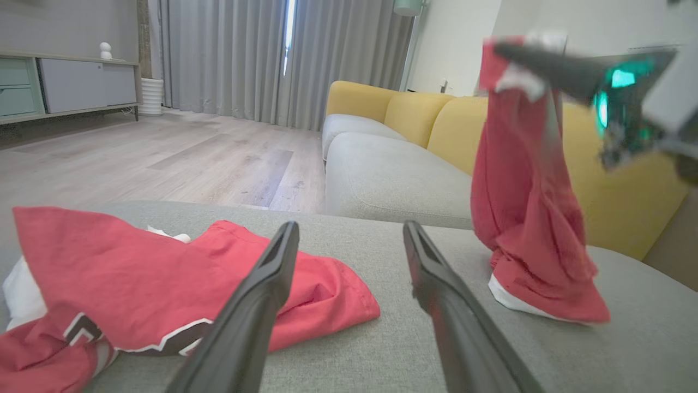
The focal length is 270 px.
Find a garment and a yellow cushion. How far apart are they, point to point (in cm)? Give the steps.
Garment: pixel (534, 292), depth ≈ 27.2 cm
Yellow cushion: pixel (413, 107), depth ≈ 195.9 cm
Difference in the image plane ≈ 88.2 cm
Depth difference = 195.9 - 27.2 = 168.7 cm
Straight-line distance = √(difference in the image plane² + depth difference²) = √(88.2² + 168.7²) = 190.4 cm
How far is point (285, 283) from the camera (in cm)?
8.4
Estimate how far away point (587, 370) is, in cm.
22.9
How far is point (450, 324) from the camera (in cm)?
6.6
